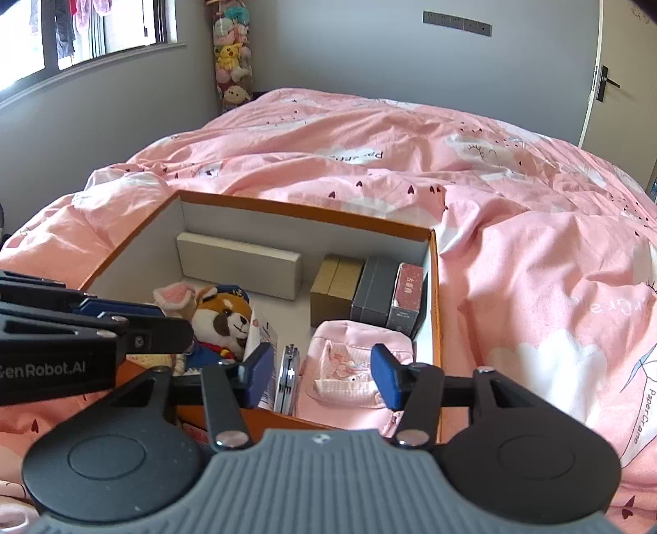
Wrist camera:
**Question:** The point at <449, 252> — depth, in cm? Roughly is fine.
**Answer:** 37 centimeters

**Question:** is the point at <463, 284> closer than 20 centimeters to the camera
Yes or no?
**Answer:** no

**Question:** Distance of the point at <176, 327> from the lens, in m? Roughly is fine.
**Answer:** 0.13 meters

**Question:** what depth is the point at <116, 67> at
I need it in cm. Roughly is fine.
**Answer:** 104 centimeters

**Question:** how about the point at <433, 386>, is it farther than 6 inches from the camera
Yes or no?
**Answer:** no

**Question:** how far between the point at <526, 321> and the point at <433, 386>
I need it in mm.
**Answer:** 225 millimeters

